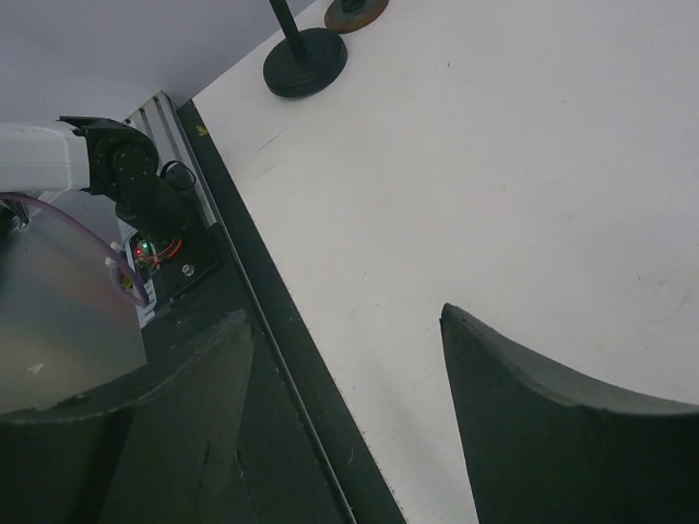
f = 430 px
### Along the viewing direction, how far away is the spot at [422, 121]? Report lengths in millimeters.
434 millimeters

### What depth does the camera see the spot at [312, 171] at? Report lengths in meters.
0.466 meters

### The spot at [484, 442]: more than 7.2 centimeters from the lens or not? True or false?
true

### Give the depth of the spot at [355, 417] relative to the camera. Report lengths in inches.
12.8 inches

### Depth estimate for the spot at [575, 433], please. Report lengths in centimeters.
6.1 centimeters

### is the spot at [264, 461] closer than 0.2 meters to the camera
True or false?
false

